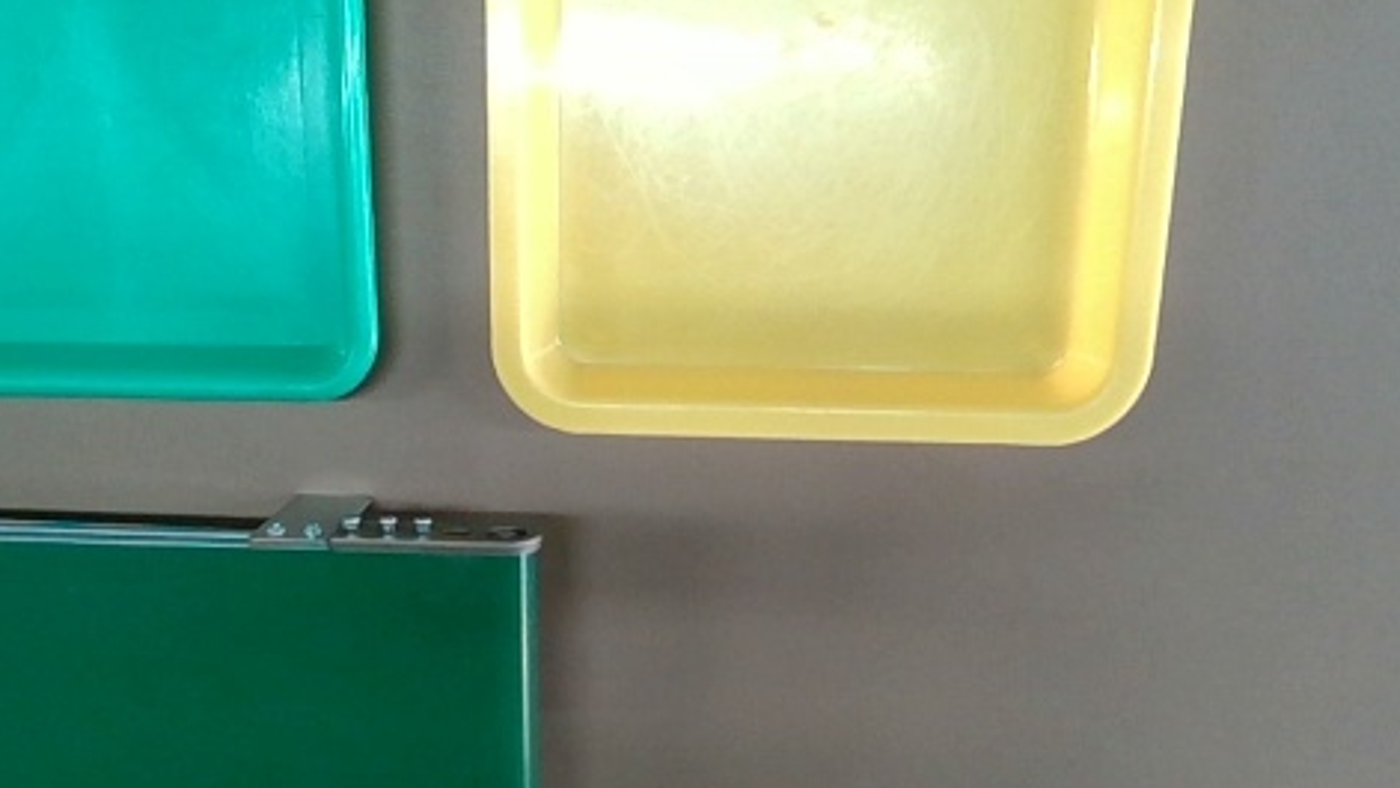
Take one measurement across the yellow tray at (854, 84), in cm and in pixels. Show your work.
Real size ≈ 26.4 cm
Opposite edges: (488, 86), (1184, 86)
Size in the image = 1184 - 488 = 696 px
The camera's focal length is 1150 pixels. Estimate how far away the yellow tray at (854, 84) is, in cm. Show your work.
Distance from the camera = focal length × real size / size in the image = 1150 × 26.4 / 696 = 43.6 cm
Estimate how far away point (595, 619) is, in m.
0.52
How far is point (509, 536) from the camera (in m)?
0.46
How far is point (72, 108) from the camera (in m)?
0.49
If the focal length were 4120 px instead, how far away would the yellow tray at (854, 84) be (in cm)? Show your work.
Distance from the camera = focal length × real size / size in the image = 4120 × 26.4 / 696 = 156.3 cm
